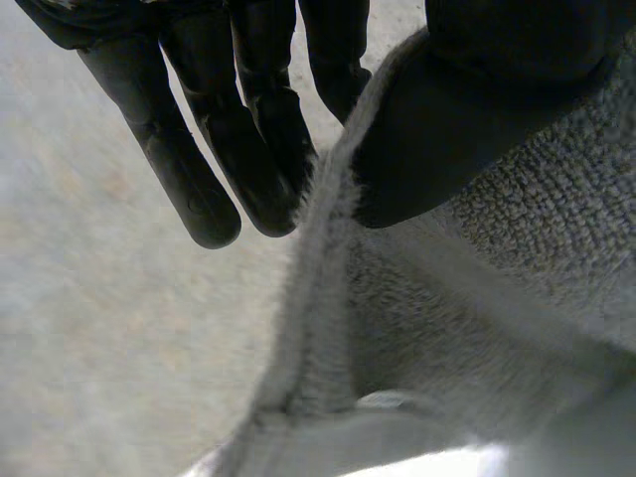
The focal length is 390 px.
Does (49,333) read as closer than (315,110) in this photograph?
Yes

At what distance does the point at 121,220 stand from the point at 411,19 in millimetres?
589

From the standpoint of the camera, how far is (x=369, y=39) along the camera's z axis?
2.176 feet

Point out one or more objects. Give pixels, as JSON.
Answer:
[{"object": "grey towel", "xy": [467, 327]}]

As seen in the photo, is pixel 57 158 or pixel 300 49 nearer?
pixel 57 158

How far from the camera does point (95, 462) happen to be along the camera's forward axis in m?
0.532

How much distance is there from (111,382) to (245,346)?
0.190 meters

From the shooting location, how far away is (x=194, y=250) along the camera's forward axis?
0.578 m

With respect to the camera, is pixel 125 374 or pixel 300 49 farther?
pixel 300 49

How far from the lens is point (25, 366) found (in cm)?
52.1

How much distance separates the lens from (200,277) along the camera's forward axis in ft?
1.895

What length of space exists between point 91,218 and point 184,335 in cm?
21.3

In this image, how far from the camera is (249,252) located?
1.957ft

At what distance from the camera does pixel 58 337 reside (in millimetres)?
531

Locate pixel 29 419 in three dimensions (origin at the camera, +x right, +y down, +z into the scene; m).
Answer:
(-0.388, 0.239, 0.518)

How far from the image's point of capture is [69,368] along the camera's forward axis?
532mm

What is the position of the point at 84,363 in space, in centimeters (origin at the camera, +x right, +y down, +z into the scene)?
(-32.5, 16.9, 53.7)

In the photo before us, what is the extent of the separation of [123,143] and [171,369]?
335mm
